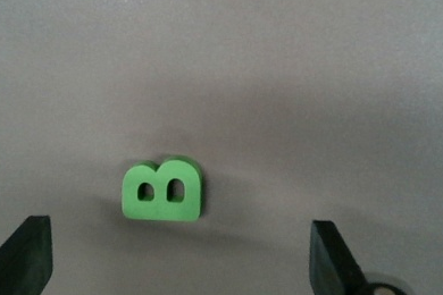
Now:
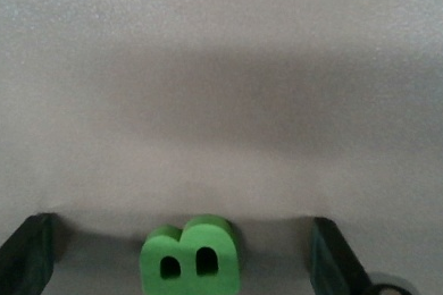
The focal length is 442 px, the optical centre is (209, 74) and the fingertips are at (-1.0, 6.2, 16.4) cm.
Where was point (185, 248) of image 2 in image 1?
[160, 177]
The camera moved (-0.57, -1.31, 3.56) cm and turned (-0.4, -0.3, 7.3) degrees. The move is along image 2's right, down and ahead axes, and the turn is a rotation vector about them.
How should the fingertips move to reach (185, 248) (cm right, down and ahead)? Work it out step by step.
In image 1: (160, 177)
Lens distortion: small
Without the rotation = (160, 177) rotated by (0.4, 0.3, -7.3) degrees = (176, 179)
Shift in y = 179 − 248 = -69 px
Pixels from centre = 179 − 74 = 105 px
Depth = (focal length × move down − pixels from centre × move ahead) / shift = (442 × (-1.31) − 105 × 3.56) / (-69) = (-579.02 − 373.8) / (-69) = -952.82 / (-69) = 13.8 cm
Right of the camera = (x − centre x) × depth / focal length = (185 − 209) × 13.8 / 442 = -0.7 cm
Down from the camera = (y − centre y) × depth / focal length = (248 − 74) × 13.8 / 442 = 5.4 cm
Offset = (right, down, depth) − fingertips = (-0.7, 5.4, 13.8) − (-1.0, 6.2, 16.4) = (0.3, -0.8, -2.6) cm
If I closed now, would that point be between the fingertips? maybe
